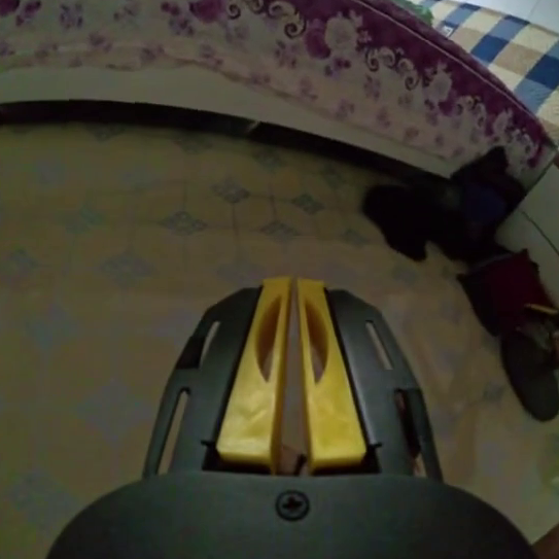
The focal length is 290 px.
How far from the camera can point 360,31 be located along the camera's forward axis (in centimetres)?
60.9

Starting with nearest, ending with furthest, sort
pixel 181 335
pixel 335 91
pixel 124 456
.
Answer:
pixel 124 456 → pixel 181 335 → pixel 335 91

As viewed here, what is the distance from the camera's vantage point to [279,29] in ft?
1.92

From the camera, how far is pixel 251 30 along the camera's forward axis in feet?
1.89

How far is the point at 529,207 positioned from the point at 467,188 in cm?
28.4

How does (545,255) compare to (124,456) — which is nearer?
(124,456)

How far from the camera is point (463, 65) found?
27.61 inches

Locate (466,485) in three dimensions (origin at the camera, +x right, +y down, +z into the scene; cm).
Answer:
(41.5, 47.0, 47.2)

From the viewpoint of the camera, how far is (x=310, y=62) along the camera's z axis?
0.67 meters

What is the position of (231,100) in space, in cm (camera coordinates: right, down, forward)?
(-14.2, -49.6, 72.0)

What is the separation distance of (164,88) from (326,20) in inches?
18.36

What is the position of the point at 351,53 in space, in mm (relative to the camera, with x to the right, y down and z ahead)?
(190, -638, 657)

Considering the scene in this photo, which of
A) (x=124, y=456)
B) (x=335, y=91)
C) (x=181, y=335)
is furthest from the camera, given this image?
(x=335, y=91)

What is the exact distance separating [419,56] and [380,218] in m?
0.60

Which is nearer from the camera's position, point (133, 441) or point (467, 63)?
point (133, 441)

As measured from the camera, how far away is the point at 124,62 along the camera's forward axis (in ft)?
1.83

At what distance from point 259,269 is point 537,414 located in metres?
0.99

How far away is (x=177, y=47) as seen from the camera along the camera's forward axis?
0.57 m

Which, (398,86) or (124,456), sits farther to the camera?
(398,86)

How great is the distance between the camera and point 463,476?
19.13 inches

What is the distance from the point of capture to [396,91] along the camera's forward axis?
758 millimetres

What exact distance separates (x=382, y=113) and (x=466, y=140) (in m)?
0.42
